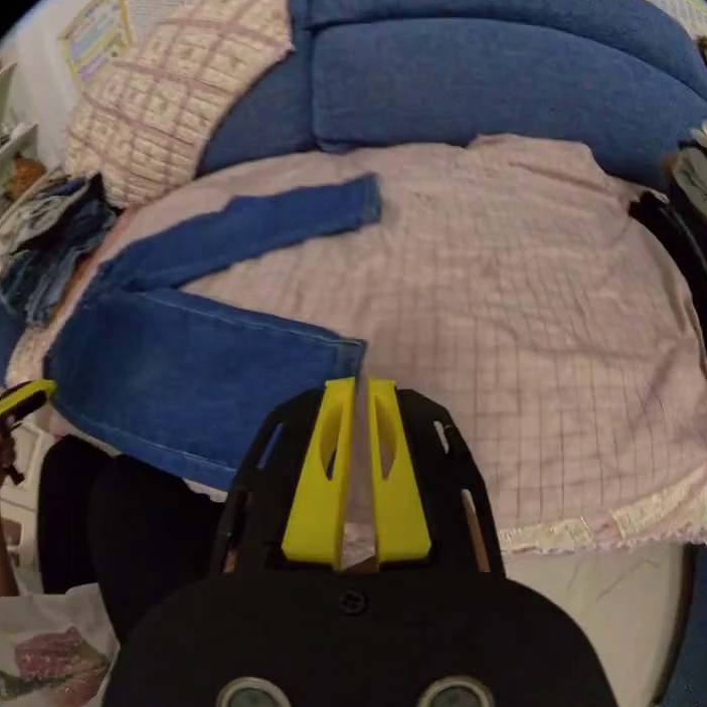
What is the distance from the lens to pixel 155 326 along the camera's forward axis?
1.367ft

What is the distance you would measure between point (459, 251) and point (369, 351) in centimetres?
22.5

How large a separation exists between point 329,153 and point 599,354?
0.869 meters

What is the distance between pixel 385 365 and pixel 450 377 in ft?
0.246

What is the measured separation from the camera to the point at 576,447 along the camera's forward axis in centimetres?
22.8

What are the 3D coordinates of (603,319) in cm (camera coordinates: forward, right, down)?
(30.3, 35.0, -6.1)

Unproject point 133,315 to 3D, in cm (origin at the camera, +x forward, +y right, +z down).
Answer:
(43.6, -40.5, -8.1)

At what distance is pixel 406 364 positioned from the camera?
0.321m

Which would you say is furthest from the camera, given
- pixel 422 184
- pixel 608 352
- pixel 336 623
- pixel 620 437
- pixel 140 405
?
pixel 422 184

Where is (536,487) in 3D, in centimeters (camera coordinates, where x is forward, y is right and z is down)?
(22.5, 18.4, 13.0)

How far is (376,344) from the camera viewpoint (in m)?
0.344

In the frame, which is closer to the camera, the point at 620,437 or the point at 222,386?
the point at 620,437

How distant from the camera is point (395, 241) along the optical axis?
445 mm

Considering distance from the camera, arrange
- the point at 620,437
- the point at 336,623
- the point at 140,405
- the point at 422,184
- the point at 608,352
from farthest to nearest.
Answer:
the point at 422,184, the point at 140,405, the point at 608,352, the point at 620,437, the point at 336,623

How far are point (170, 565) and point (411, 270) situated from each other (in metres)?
0.515

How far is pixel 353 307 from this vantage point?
38.2cm

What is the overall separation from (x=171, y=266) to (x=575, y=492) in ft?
2.419

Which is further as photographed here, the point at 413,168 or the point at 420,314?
the point at 413,168

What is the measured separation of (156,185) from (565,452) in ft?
4.585

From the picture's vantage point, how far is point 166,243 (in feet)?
1.769

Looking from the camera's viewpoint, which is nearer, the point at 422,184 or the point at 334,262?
the point at 334,262

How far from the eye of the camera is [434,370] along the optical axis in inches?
12.18

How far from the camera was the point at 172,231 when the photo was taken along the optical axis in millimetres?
561
